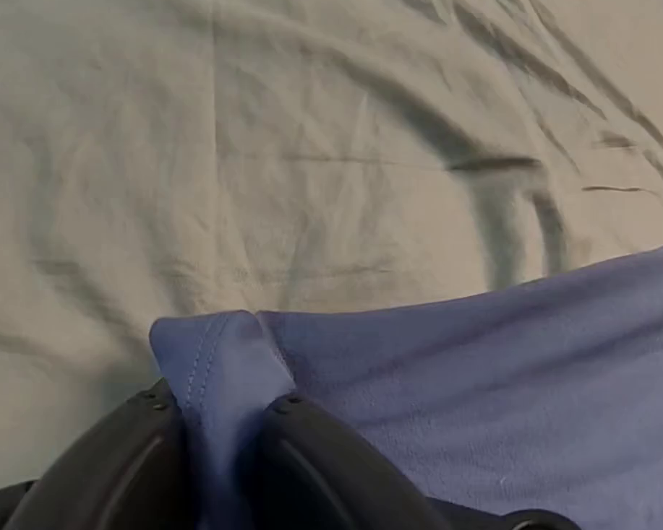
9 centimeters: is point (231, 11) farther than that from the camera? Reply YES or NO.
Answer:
YES
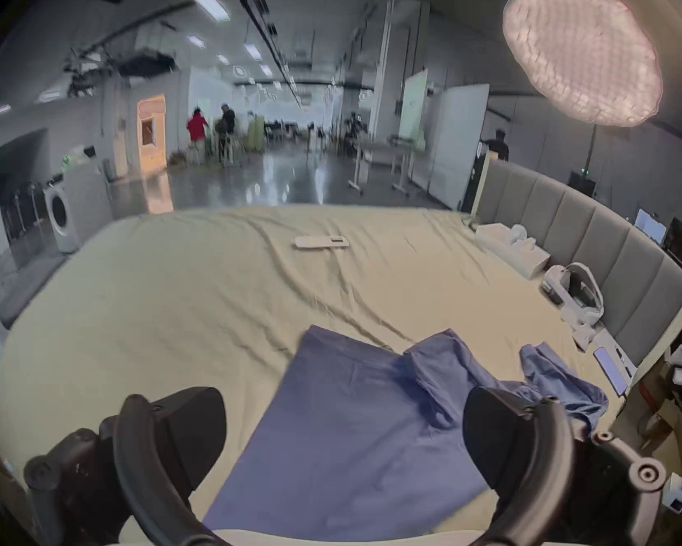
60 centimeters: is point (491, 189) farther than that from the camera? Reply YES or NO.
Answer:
YES
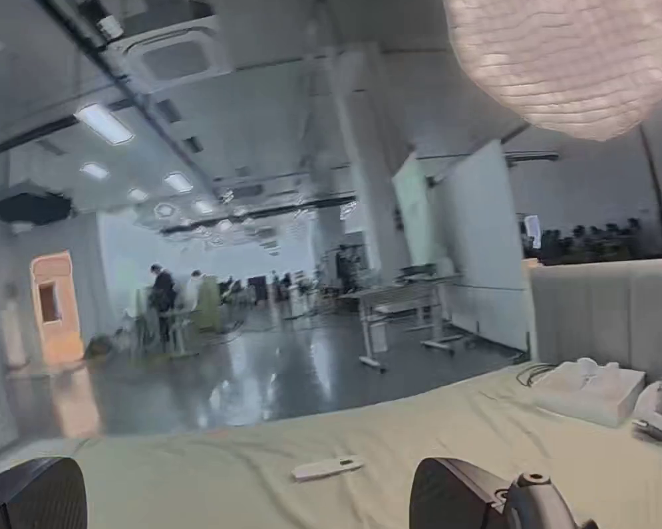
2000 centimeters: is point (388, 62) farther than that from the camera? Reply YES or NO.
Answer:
NO
